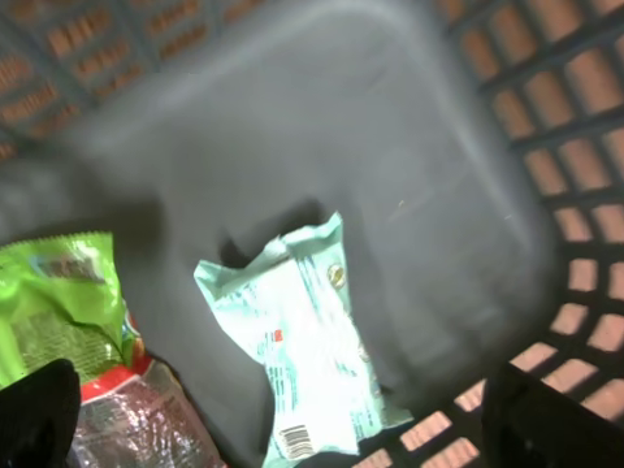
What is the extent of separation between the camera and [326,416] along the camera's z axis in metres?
0.199

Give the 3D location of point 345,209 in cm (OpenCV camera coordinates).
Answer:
(1.8, -1.4, 24.1)

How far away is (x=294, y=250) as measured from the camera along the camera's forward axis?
8.01 inches

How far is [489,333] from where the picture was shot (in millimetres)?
253

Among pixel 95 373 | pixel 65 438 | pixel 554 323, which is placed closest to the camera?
pixel 65 438

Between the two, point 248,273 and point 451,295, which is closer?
point 248,273

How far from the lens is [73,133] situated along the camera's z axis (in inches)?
8.05

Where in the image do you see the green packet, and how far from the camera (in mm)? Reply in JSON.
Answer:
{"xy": [27, 312], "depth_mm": 191}

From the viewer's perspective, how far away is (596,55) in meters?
0.174

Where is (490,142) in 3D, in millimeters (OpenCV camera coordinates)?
(100, -52, 246)

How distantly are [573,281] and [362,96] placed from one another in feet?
0.505

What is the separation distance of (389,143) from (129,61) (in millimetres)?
142

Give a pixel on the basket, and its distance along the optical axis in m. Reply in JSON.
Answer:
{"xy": [429, 144], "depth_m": 0.247}

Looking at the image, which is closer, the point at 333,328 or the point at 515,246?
the point at 333,328

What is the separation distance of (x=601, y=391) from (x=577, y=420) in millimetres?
157

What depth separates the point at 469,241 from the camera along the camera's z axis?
253mm

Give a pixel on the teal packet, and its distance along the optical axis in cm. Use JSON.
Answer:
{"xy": [299, 343], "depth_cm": 19.7}

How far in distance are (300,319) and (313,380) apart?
29 mm

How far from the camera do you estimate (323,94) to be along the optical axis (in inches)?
9.28

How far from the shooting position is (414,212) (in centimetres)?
24.7
